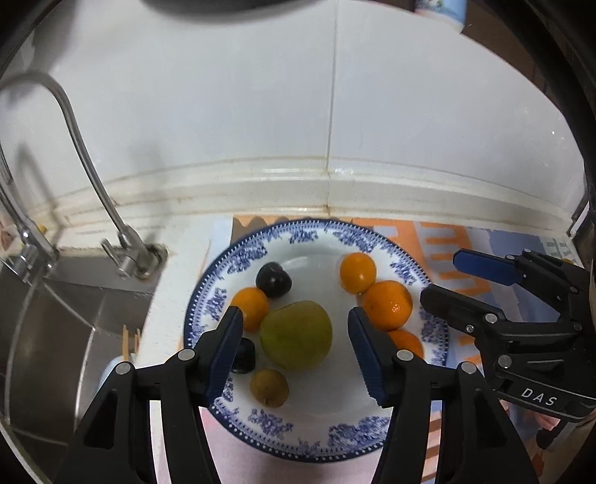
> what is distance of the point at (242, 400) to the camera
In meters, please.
Roughly 0.130 meters
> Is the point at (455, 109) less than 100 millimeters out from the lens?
Nope
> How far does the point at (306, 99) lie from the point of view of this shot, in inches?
Roughly 7.3 inches
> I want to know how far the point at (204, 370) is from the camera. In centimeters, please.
Roughly 7.0 centimeters
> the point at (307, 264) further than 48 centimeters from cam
Nope
